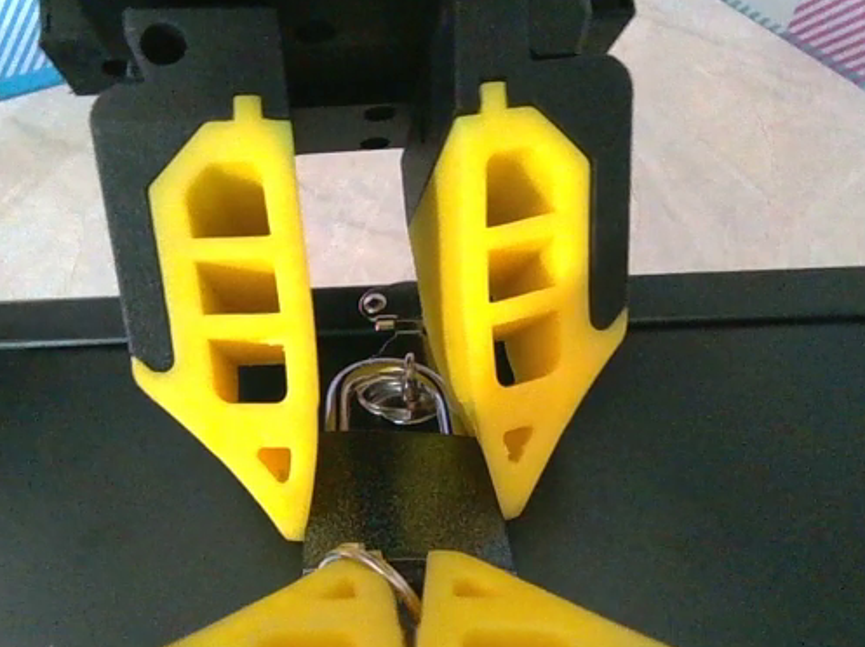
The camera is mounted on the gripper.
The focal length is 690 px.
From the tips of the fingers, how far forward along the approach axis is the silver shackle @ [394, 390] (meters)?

0.052 m

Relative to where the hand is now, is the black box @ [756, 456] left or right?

right

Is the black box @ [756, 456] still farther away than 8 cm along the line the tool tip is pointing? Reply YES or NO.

NO

